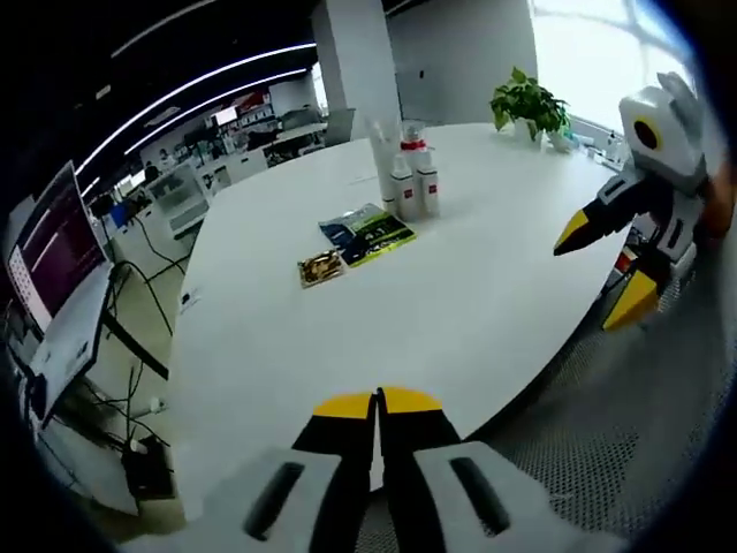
Seen from the camera, the small gold packet at (323, 267) lies at a depth of thirty-five centimetres.
Seen from the camera, the white table at (460, 311) lies at a depth of twenty-six centimetres.
Seen from the camera, the spot at pixel (248, 298) lies at a depth of thirty-three centimetres.
Seen from the camera, the spot at pixel (332, 69) lies at a depth of two hundred one centimetres.
Seen from the camera, the spot at pixel (503, 307) lies at a depth of twenty-five centimetres.
Seen from the camera, the spot at pixel (533, 358) lies at a depth of twenty centimetres.
Between the spot at pixel (211, 240) and the green sachet at (369, 232), the one that comes first in depth is the green sachet at (369, 232).
The spot at pixel (545, 451) sits thirteen centimetres from the camera.
